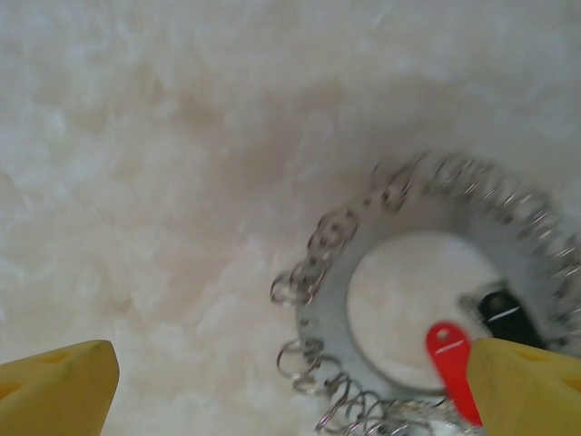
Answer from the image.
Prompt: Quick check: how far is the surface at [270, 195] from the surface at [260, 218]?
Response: 0.015 m

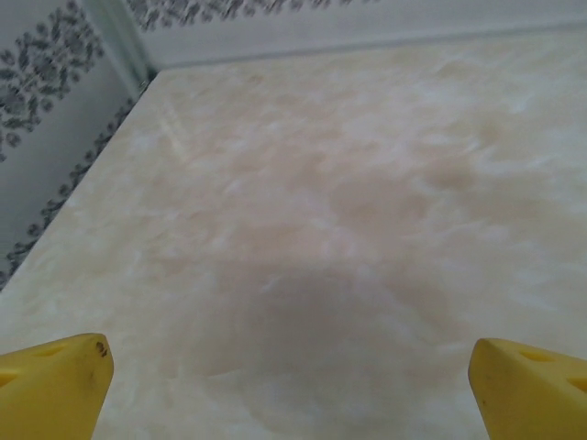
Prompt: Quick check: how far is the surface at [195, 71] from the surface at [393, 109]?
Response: 0.270 m

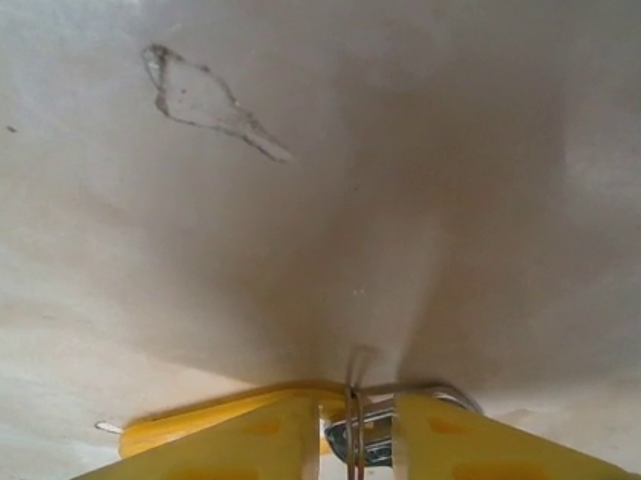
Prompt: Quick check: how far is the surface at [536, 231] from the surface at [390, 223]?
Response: 0.016 m

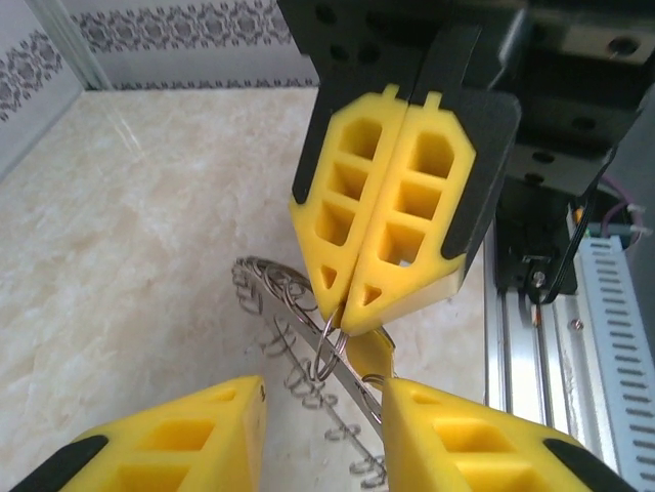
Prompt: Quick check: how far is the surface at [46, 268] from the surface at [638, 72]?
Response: 0.581 m

